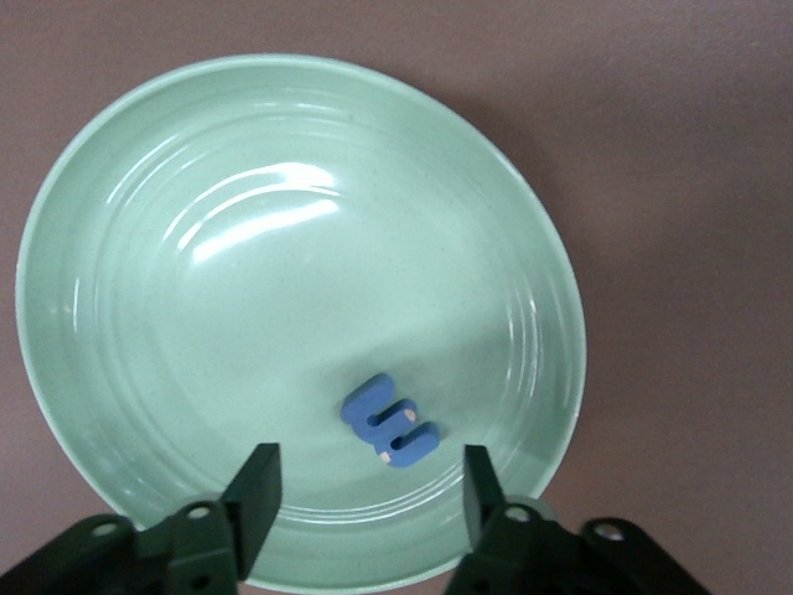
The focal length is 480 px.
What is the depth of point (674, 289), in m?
0.171
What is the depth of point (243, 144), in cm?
16.5
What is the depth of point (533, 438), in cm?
17.3
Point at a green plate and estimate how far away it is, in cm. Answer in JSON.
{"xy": [268, 232], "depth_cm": 17.6}
